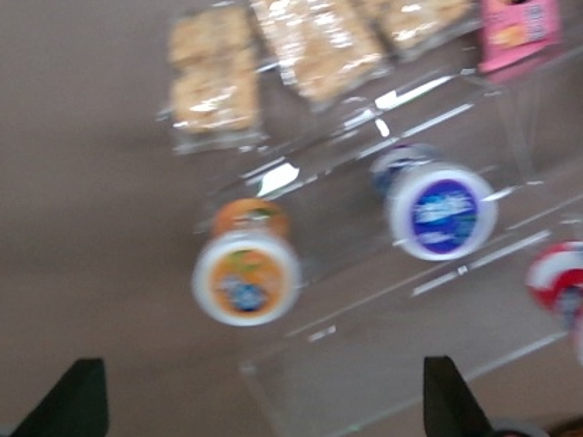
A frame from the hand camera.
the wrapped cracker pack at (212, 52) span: 10.9 cm.
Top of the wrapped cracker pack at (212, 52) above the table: 5.7 cm.
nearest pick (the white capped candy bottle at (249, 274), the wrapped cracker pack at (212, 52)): The white capped candy bottle.
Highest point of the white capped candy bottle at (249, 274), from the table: 17.3 cm.
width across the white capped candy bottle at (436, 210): 5.9 cm.
